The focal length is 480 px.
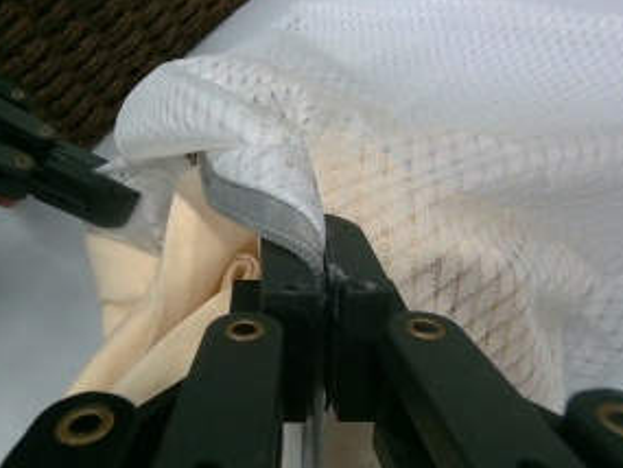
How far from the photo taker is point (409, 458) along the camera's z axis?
6.9cm

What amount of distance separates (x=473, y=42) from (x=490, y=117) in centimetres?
5.2

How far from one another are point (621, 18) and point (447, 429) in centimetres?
27.7

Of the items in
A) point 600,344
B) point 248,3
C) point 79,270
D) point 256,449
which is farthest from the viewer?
point 248,3

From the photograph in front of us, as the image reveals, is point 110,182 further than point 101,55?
No

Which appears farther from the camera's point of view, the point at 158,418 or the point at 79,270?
the point at 79,270

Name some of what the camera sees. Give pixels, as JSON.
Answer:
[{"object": "cream cloth", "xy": [169, 307]}, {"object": "mesh bag", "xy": [497, 186]}]

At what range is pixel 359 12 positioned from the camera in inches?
11.81

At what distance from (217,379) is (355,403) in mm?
30

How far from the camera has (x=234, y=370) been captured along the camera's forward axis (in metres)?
0.063

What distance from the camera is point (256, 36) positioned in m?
0.324

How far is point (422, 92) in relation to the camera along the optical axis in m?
0.260

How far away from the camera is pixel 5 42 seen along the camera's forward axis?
245 mm

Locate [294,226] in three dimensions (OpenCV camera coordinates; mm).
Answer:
(-4, -1, 94)

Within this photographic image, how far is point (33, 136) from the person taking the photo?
189 millimetres

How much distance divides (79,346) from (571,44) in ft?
0.996

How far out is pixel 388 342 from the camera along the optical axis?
73 mm

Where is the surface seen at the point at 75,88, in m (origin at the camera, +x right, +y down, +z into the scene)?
(-0.148, -0.091, 0.287)
